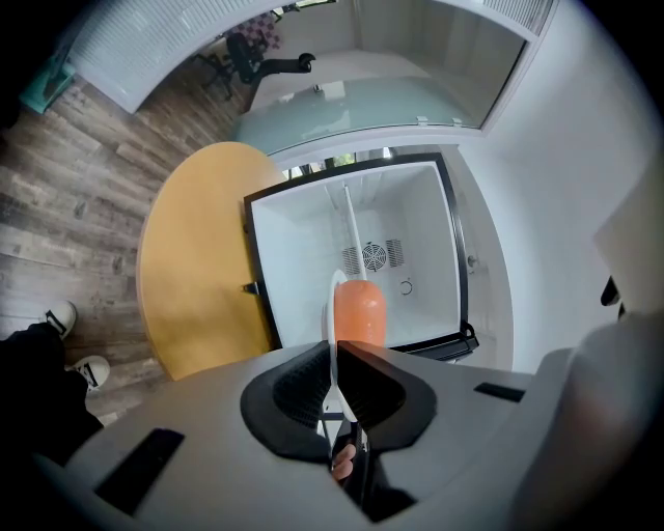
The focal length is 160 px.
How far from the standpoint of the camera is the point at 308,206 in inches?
16.54

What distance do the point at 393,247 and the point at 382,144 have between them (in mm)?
1052

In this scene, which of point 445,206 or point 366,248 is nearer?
point 445,206

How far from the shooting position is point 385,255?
49.9 centimetres

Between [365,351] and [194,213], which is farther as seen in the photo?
[194,213]

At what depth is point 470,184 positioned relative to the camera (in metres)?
1.027

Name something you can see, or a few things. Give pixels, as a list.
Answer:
- plate (330,312)
- sausage (359,312)

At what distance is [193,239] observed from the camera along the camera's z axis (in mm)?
211

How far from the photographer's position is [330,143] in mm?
1003

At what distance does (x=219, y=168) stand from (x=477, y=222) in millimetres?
1811

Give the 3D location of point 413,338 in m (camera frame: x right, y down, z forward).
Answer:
(0.177, 0.165, 0.308)

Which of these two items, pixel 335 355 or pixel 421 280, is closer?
pixel 335 355

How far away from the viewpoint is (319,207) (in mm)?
445

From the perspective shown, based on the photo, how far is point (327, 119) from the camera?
101.2 cm

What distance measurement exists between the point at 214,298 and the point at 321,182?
0.305 m

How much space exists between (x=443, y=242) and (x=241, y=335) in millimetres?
476

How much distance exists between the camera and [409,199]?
403 millimetres

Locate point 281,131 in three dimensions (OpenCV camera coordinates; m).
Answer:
(-0.449, -1.154, 1.070)
